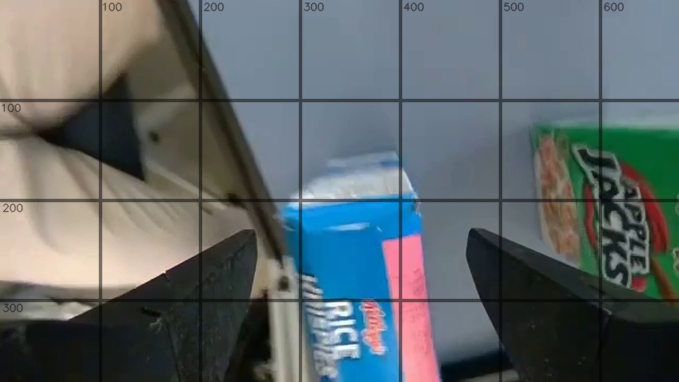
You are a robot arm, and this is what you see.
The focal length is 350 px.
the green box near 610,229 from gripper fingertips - 11 cm
